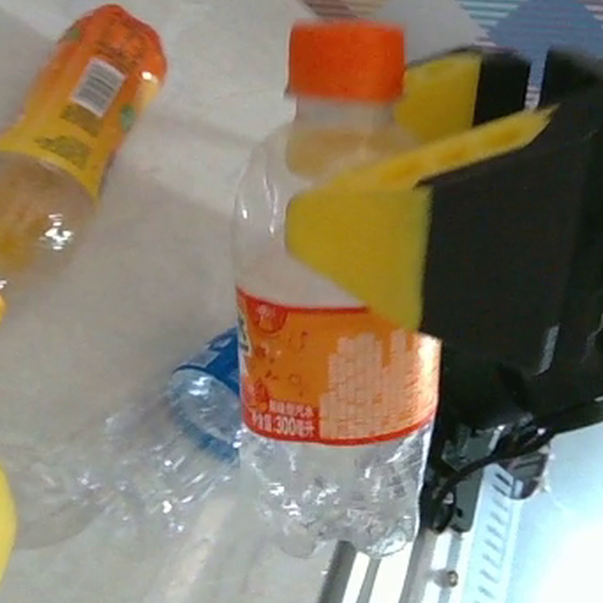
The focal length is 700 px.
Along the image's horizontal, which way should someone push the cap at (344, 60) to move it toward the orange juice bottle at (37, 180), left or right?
left
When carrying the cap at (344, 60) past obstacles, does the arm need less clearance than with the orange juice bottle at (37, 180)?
yes
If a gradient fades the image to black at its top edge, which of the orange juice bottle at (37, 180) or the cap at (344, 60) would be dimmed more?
the cap
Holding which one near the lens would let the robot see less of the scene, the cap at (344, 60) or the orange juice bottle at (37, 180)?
the orange juice bottle
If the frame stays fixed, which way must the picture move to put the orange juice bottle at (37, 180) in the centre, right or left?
right
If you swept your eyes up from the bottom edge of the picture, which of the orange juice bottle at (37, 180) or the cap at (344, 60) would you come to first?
the orange juice bottle
